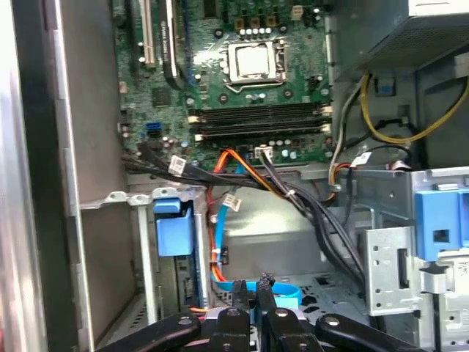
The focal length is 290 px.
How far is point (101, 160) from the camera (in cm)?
27.8
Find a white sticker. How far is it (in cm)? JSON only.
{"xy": [178, 163], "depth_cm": 26.7}
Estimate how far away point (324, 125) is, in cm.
32.3
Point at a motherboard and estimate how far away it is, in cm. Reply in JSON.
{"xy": [218, 75], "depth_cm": 33.7}
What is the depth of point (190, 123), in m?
0.33
